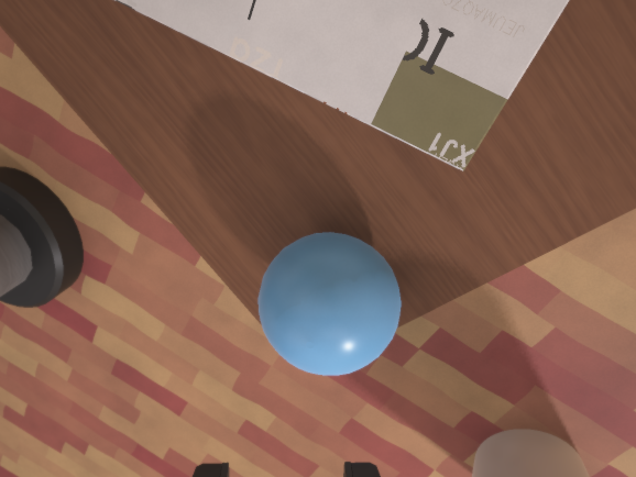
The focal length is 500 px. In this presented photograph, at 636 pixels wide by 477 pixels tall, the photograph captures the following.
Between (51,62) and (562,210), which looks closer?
(562,210)

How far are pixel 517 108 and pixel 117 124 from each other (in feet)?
0.649

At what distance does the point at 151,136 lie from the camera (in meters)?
0.260

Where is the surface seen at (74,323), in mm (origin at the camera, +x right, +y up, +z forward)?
(-170, -59, 339)

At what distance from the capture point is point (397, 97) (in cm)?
19.0

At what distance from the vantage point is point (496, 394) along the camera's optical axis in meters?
0.274

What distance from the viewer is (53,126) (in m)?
0.276

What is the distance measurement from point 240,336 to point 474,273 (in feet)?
0.475

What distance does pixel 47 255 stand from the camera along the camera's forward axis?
11.35 inches

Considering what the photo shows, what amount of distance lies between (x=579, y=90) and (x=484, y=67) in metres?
0.051

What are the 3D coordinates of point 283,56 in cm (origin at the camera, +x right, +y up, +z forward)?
(-1.4, 7.1, 19.5)

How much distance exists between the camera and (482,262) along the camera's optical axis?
0.242m

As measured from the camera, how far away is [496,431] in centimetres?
28.5

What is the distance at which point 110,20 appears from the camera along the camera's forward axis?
0.784ft

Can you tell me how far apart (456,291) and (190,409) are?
20.6cm

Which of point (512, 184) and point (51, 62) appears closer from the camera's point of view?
point (512, 184)
